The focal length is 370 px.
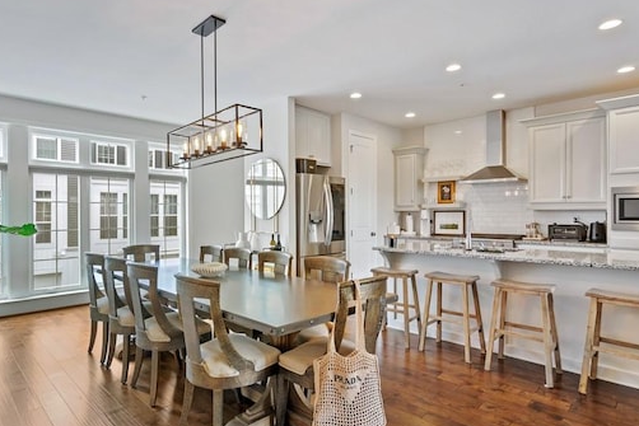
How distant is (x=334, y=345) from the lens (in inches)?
73.2

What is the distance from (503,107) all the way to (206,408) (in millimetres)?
5419

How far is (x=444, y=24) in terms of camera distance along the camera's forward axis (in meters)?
3.09

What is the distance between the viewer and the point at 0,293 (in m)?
4.55

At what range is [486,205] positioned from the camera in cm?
603

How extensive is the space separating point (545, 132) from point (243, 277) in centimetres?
450

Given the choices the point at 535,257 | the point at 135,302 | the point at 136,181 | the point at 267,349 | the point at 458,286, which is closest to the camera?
the point at 267,349

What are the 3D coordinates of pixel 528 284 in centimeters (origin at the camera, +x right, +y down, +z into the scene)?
(170, 59, 320)

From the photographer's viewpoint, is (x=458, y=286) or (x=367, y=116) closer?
(x=458, y=286)

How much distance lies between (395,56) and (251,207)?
2843 millimetres

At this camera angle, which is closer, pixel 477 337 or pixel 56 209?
pixel 477 337

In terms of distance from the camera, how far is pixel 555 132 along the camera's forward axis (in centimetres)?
517

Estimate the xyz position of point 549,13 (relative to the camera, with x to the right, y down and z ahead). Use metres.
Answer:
(1.71, -1.50, 2.98)

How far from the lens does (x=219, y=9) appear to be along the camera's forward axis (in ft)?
8.89

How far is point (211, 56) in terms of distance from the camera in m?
3.54

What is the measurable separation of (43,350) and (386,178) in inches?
207

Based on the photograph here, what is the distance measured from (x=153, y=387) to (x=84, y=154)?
4146mm

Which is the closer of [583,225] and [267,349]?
[267,349]

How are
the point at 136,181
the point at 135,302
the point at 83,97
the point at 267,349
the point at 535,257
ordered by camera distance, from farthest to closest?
the point at 136,181, the point at 83,97, the point at 535,257, the point at 135,302, the point at 267,349

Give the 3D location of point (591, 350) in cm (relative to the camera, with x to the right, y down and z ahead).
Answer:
(192, 98, 283)

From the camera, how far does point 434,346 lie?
371cm

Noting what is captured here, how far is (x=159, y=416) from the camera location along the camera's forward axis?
7.58ft

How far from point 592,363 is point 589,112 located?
327 cm
